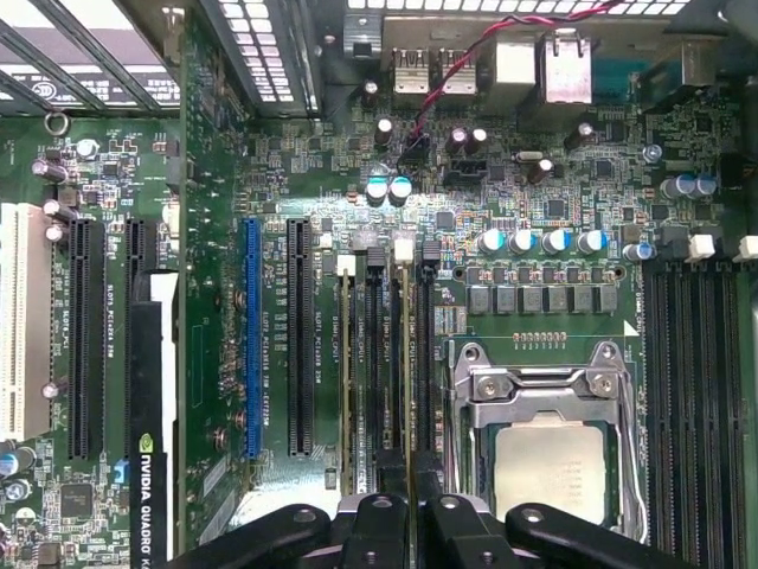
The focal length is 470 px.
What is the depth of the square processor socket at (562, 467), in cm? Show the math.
Actual size ≈ 4.3 cm
Endpoints: (495, 465), (605, 469)
Apparent size = √((605 - 495)² + (469 - 465)²) = 110 px
Distance from the camera = focal length · actual size / apparent size = 470 · 4.3 / 110 = 18.4 cm
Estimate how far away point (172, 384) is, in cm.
11.4
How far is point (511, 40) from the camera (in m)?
0.164
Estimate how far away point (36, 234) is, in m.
0.171
